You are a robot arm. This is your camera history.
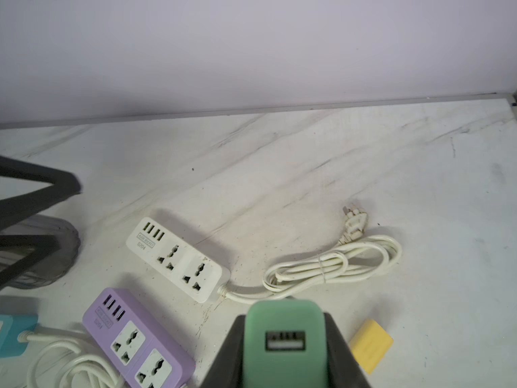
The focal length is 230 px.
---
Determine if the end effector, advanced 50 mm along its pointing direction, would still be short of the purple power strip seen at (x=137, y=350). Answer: Yes.
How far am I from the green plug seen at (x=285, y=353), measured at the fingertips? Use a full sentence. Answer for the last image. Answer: The Euclidean distance from the gripper fingertips to the green plug seen at (x=285, y=353) is 23 mm.
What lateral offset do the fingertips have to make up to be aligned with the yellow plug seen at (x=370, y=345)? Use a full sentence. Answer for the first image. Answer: Seen from the wrist camera, the yellow plug seen at (x=370, y=345) is offset from the fingertips by 90 mm to the right.
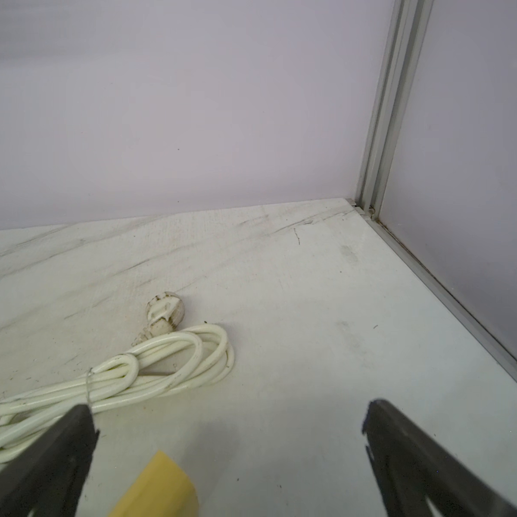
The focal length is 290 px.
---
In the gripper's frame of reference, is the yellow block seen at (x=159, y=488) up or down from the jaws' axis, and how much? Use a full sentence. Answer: Aligning the fingers with the yellow block seen at (x=159, y=488), as seen in the wrist camera, takes a vertical move of 72 mm down.
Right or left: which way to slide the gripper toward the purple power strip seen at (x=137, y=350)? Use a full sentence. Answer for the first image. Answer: The purple power strip seen at (x=137, y=350) is positioned to the gripper's left.
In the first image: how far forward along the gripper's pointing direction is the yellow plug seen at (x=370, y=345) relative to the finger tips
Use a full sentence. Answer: The along-axis distance from the fingertips to the yellow plug seen at (x=370, y=345) works out to 86 mm.
